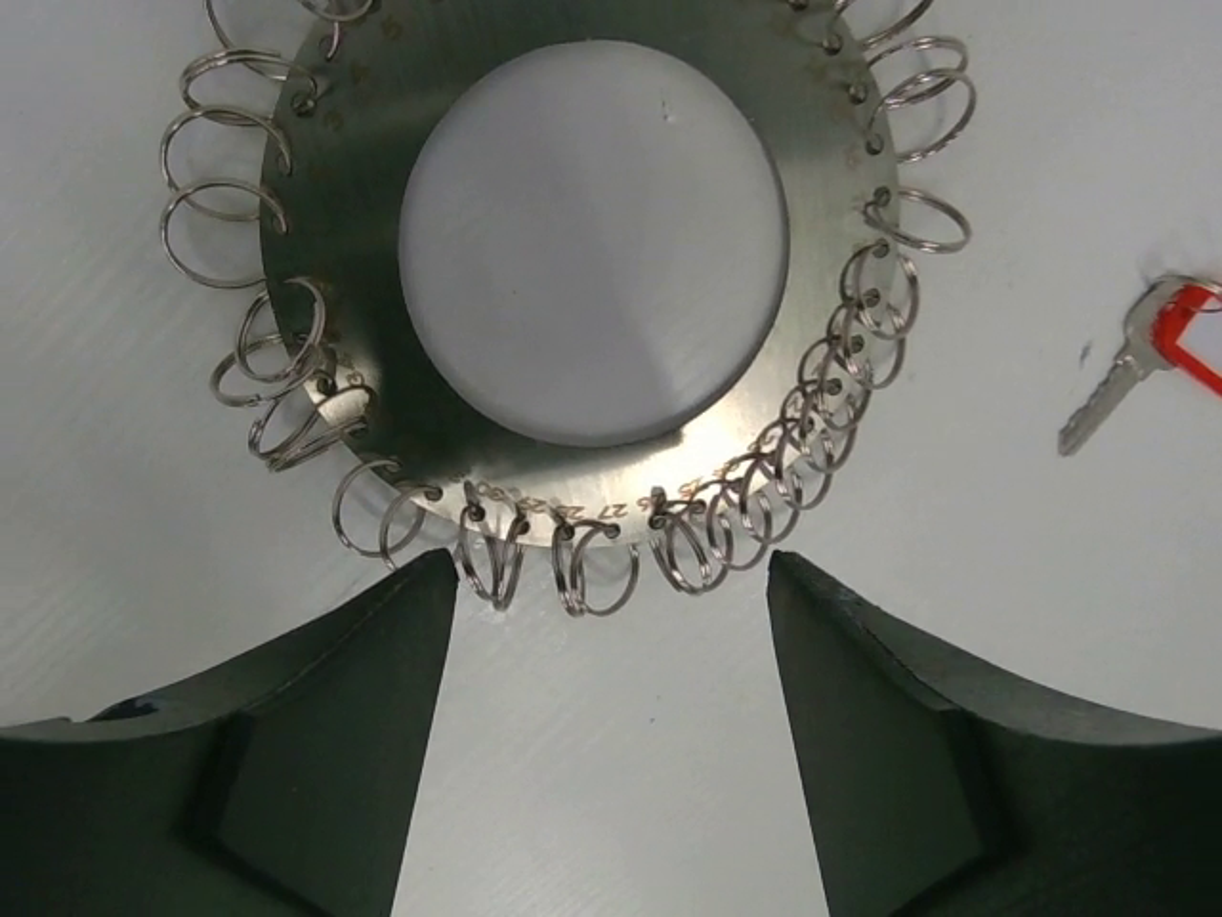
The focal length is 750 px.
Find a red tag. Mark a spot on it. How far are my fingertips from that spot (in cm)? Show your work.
Where the fingertips would meet: at (607, 556), depth ~ 14.9 cm
Red tag: at (1190, 325), depth ~ 19.8 cm
Forward = object depth - fingertip depth = 19.8 - 14.9 = 4.9 cm
Right of the fingertips ~ 15.5 cm
Down from the fingertips ~ -5.6 cm
Distance = sqrt(forward**2 + right**2 + down**2) = sqrt(4.9**2 + 15.5**2 + (-5.6)**2) = 17.2 cm
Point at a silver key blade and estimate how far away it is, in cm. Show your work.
Location: (1131, 371)
Opposite edges: (1060, 445), (1139, 360)
Apparent size = sqrt((1139 - 1060)**2 + (445 - 360)**2) = 116 px
Actual size ~ 3.0 cm
Depth = focal length * actual size / apparent size = 750 * 3.0 / 116 = 19.4 cm
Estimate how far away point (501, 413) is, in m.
0.17
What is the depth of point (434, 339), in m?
0.17
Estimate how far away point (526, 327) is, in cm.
16.7
